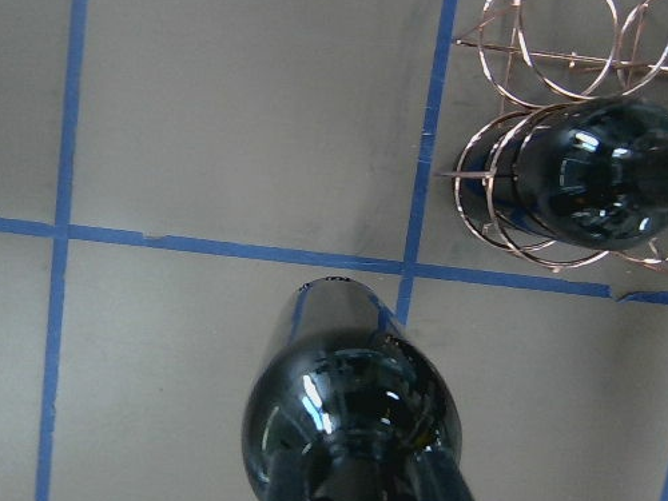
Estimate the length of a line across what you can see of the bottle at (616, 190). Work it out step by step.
Real size ≈ 6.8 cm
Opposite edges: (616, 98), (616, 249)
Size in the image = 249 - 98 = 151 px
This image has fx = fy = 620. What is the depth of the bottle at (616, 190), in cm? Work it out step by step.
Depth = focal length · real size / size in the image = 620 · 6.8 / 151 = 27.9 cm
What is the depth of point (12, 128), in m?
0.414
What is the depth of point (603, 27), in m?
0.427
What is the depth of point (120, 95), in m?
0.415
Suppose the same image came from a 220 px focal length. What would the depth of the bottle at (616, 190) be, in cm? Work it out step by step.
Depth = focal length · real size / size in the image = 220 · 6.8 / 151 = 9.9 cm
